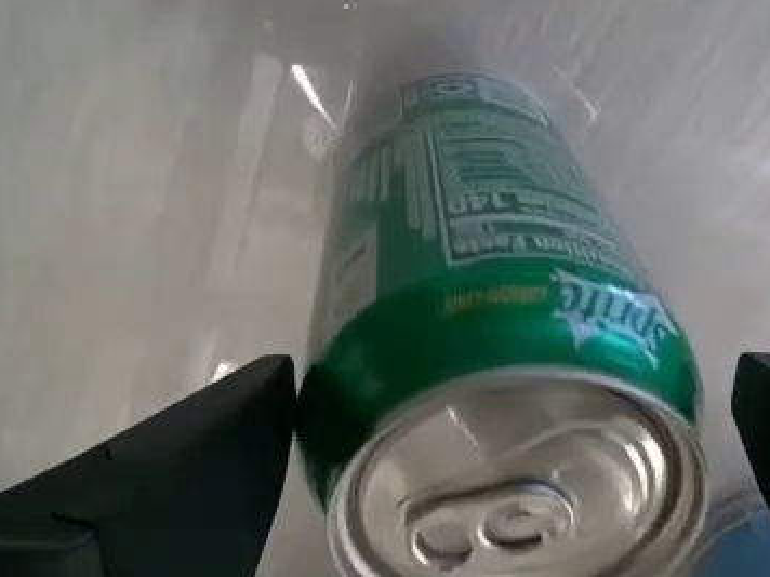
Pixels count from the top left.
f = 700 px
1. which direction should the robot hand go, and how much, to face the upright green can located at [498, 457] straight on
0.5 centimeters to the left and 0.1 centimeters down to line up with the upright green can located at [498, 457].
